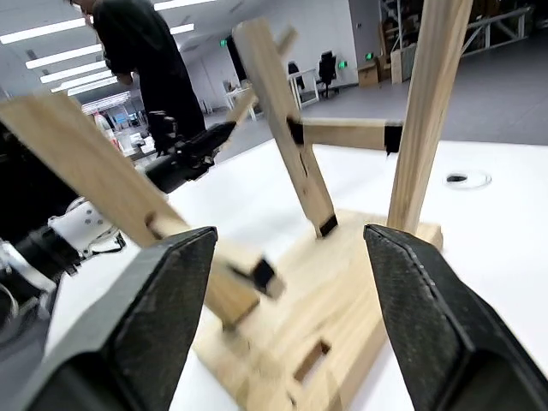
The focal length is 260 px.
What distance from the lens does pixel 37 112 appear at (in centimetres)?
15.0

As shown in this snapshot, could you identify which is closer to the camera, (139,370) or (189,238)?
(139,370)

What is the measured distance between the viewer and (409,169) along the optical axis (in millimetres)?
197

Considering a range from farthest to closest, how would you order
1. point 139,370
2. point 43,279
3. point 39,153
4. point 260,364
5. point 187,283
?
point 43,279 > point 260,364 > point 39,153 > point 187,283 > point 139,370

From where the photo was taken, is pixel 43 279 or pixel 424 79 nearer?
pixel 424 79

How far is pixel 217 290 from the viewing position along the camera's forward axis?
22.0cm

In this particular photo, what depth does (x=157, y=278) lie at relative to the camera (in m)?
0.062

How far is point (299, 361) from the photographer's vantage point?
19.0 centimetres

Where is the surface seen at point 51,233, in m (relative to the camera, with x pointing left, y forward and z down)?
(0.253, 0.285, 0.016)

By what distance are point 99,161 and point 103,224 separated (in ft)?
0.548

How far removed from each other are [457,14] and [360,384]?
0.237 m

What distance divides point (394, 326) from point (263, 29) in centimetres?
28.9

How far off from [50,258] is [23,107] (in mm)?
199

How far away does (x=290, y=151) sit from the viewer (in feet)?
0.937

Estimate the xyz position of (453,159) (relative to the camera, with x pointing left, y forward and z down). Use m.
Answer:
(-0.276, 0.420, -0.095)

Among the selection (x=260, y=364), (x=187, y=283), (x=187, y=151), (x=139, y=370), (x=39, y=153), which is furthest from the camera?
(x=187, y=151)

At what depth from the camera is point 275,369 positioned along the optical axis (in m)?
0.191

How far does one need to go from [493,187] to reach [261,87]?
1.021 feet

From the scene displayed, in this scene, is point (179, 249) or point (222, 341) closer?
point (179, 249)

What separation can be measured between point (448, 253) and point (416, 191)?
4.02 inches

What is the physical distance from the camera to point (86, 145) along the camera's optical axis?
0.167 meters

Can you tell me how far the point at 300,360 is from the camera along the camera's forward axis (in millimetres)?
191

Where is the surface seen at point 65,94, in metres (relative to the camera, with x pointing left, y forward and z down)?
(0.134, 0.160, -0.077)
